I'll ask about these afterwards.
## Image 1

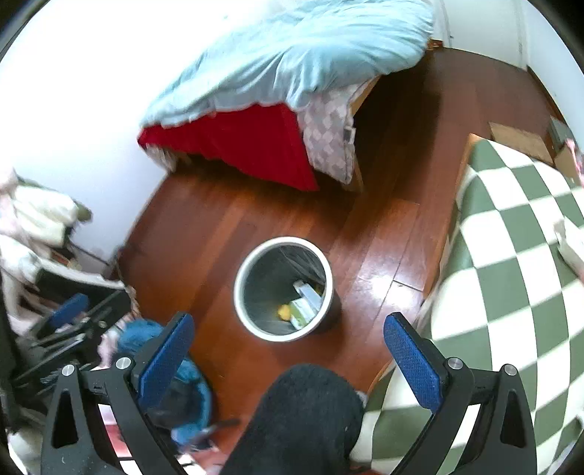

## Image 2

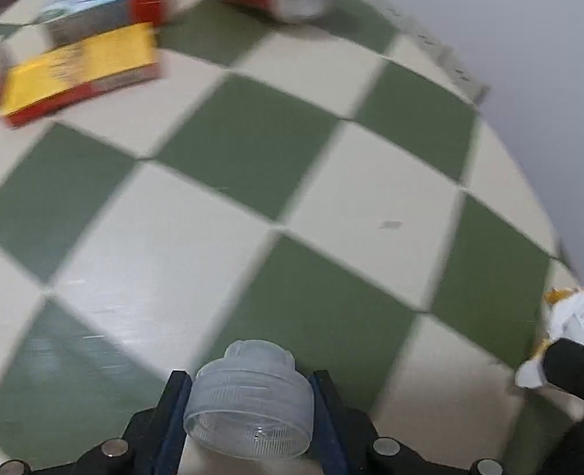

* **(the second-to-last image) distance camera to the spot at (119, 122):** 110.6 cm
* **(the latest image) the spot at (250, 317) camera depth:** 13.3 cm
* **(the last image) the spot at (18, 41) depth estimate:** 19.4 cm
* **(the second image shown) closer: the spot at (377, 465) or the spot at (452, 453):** The spot at (377, 465)
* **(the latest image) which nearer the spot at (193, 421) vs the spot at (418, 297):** The spot at (193, 421)
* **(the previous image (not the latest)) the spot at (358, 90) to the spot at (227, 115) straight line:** 45.3 cm
